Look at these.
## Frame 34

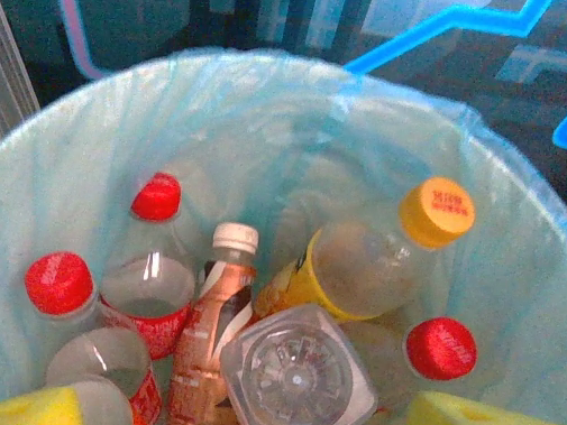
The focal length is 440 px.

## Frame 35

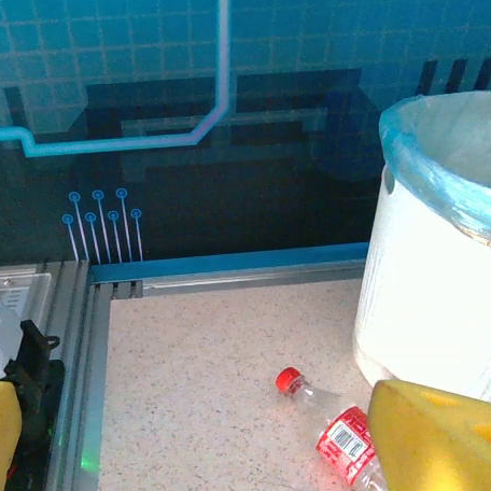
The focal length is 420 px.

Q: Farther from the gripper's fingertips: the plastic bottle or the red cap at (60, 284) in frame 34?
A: The plastic bottle.
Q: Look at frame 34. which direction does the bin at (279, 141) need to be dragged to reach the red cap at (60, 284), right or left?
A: Left.
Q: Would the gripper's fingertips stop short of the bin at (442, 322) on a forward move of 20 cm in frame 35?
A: Yes.
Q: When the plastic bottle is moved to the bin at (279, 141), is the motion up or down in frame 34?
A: Up.
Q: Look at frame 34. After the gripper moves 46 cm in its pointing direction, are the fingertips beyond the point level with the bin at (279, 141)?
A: Yes.
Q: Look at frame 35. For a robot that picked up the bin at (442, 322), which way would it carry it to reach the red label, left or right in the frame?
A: Left.
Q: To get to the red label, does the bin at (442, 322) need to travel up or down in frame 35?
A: Down.
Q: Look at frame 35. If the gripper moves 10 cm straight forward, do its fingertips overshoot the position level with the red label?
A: No.
